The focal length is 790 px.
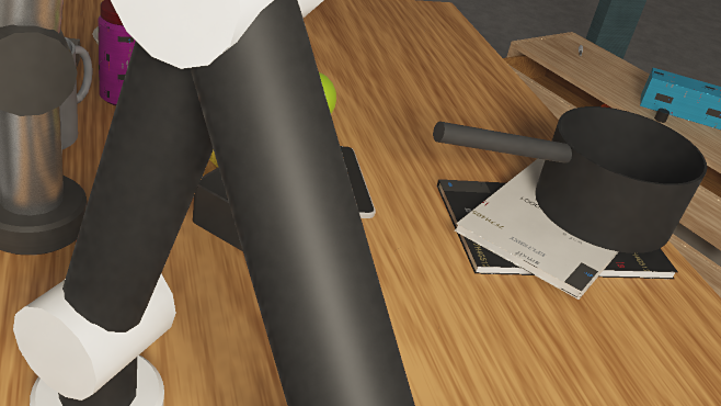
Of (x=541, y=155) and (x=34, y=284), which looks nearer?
(x=34, y=284)

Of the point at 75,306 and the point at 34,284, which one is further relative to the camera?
the point at 34,284

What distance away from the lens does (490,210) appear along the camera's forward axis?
91.9cm

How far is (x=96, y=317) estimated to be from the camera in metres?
0.503

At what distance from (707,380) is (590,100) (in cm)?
126.4

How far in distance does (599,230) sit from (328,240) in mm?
611

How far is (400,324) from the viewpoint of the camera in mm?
765

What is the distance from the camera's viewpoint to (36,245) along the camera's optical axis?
2.430 ft

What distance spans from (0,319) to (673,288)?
70.1 cm

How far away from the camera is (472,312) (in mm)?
800

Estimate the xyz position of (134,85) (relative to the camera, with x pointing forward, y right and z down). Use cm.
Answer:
(39.3, -11.4, -6.0)

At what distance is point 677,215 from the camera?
0.888m

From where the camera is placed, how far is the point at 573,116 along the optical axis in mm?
964

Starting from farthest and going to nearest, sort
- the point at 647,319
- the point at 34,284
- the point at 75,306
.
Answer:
the point at 647,319 → the point at 34,284 → the point at 75,306

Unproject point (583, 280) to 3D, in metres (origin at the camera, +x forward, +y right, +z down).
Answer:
(0.840, 0.236, 0.082)

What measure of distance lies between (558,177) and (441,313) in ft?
0.756

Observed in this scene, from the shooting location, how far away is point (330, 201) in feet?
1.137
